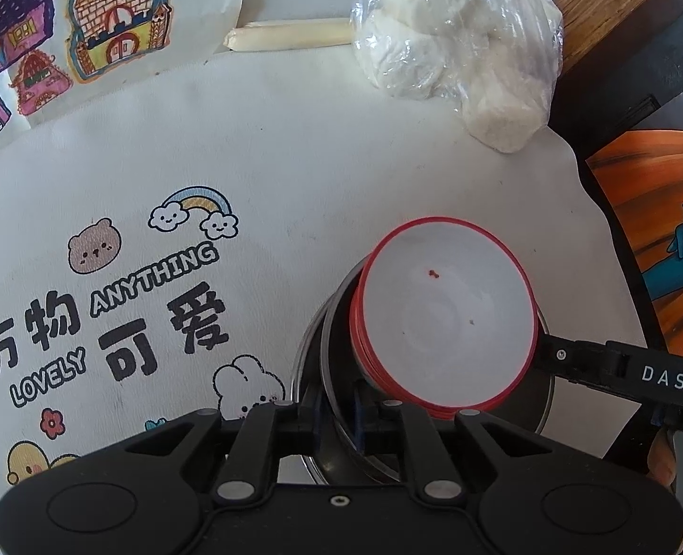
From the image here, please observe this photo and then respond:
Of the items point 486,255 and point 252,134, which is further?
point 252,134

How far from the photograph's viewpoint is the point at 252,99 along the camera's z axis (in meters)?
0.246

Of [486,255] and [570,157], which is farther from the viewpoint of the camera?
[570,157]

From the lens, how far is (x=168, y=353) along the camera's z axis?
0.591 ft

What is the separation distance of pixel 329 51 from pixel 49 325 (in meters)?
0.315

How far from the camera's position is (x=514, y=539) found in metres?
0.040

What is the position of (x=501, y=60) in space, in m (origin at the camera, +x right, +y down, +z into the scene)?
(0.131, -0.183, 0.230)

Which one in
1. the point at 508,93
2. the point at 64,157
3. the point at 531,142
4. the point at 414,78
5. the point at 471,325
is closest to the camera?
the point at 471,325

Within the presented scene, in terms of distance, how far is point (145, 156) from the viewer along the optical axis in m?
0.208

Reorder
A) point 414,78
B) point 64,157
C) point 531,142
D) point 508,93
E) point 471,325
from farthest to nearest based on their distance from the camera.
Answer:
point 531,142
point 414,78
point 508,93
point 64,157
point 471,325

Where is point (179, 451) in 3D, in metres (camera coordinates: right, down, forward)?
(-0.036, 0.038, 0.066)

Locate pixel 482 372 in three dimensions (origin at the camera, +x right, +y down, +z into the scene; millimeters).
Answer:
(60, 39, 137)

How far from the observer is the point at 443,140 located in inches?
11.61

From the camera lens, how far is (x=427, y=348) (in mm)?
140

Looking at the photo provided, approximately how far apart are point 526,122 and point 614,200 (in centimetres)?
44.8

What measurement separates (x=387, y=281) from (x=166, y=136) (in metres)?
0.191

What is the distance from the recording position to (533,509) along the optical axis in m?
0.046

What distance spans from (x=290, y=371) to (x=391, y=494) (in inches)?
5.87

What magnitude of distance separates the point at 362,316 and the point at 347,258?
0.317ft

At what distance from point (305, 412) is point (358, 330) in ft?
0.151

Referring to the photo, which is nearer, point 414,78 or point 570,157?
point 414,78

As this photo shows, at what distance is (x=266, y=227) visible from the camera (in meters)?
0.221

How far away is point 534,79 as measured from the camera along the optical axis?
23.4 centimetres
